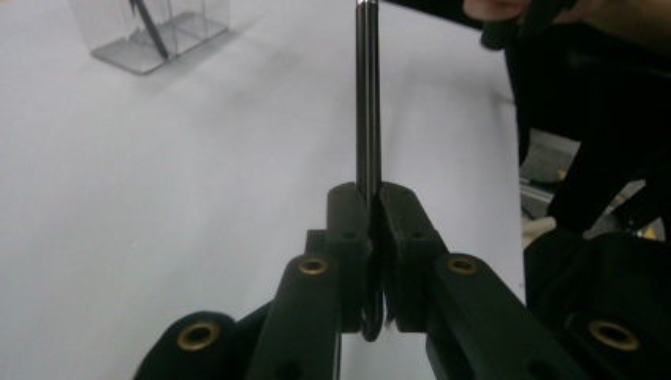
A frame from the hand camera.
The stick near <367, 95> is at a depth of 11.2 centimeters.
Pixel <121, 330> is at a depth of 15.6 centimeters.
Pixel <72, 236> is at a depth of 18.1 centimeters.
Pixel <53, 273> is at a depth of 16.7 centimeters.
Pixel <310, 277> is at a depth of 6.8 centimeters.
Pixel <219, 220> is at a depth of 20.5 centimeters.
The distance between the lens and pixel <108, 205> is 19.8 centimeters.
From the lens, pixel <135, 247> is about 18.4 centimeters away.
